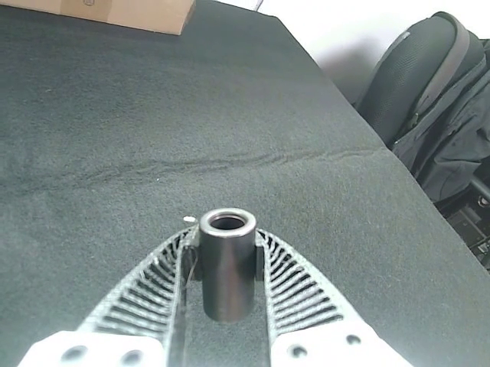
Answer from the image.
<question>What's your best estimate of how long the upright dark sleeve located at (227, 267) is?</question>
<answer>0.041m</answer>
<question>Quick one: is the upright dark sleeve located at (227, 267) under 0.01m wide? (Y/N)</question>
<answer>N</answer>
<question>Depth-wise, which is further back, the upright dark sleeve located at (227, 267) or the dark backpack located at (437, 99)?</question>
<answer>the dark backpack</answer>
